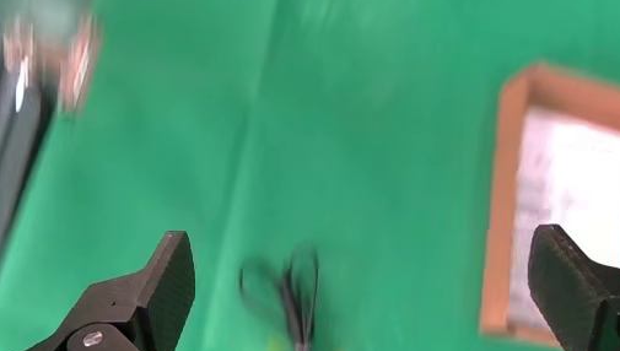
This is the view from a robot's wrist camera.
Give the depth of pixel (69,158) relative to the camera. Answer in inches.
16.8 inches
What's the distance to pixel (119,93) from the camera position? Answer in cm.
44.8 centimetres
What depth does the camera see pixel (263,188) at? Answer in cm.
45.4 centimetres
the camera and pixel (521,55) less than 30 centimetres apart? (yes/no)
No
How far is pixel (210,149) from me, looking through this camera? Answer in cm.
45.3 centimetres
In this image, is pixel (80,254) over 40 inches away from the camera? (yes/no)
No
